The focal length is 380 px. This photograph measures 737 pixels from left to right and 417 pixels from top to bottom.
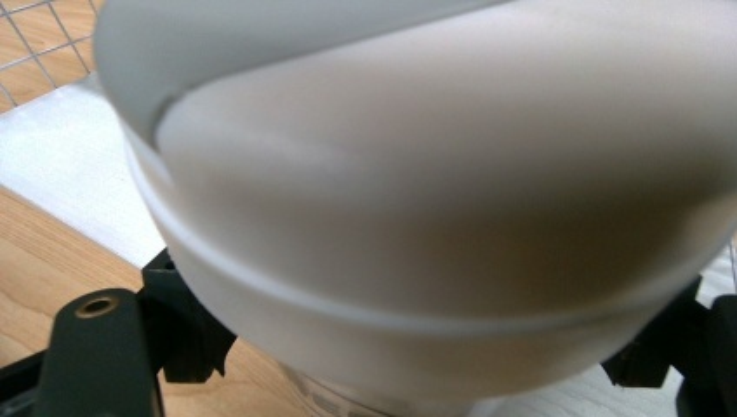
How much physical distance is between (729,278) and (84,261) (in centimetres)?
28.3

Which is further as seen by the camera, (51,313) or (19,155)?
(19,155)

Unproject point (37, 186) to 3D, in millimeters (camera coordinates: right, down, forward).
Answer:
(-169, -11, 192)

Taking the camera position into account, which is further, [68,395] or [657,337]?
[657,337]

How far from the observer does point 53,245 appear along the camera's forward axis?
185 mm

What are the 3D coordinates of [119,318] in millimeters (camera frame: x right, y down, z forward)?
(-41, 18, 61)

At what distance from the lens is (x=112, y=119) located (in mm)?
230

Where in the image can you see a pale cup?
[435, 200]

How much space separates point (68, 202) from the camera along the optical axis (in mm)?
184

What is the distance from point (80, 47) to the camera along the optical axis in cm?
33.2

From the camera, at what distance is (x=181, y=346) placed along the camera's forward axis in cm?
7.5

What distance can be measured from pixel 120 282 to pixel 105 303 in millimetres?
126

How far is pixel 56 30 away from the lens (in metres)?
0.358

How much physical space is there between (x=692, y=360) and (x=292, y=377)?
119 mm

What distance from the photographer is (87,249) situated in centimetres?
18.3

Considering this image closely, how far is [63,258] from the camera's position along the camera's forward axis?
7.07 inches

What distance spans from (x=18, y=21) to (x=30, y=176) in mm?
293

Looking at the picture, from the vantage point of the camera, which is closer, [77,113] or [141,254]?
[141,254]
